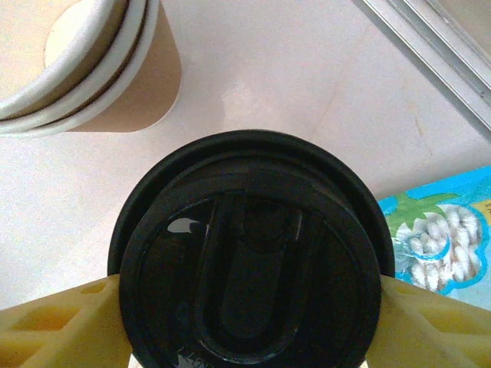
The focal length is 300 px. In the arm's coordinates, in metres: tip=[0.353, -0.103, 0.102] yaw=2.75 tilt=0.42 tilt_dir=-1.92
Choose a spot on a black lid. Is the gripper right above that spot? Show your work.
Black lid: at (249, 267)
Where the gripper would land: (248, 291)
Offset right in the picture ≈ 0.000 m
Offset up in the picture ≈ 0.012 m
Picture right, in the arm's axes = (cos(yaw), sin(yaw)) = (cos(2.75), sin(2.75)) = (-0.924, 0.382)
Picture up, in the arm's axes = (-sin(yaw), cos(yaw)) = (-0.382, -0.924)
Move = offset right · picture right + offset up · picture up = 0.000 · (-0.924, 0.382) + 0.012 · (-0.382, -0.924) = (-0.005, -0.011) m
Goal = tip + move = (0.353, -0.103) + (-0.005, -0.011) = (0.348, -0.114) m
Distance to move = √((-0.005)² + (-0.011)²) = 0.012 m
Lined up (within 0.02 m)? 0.012 < 0.02, so yes
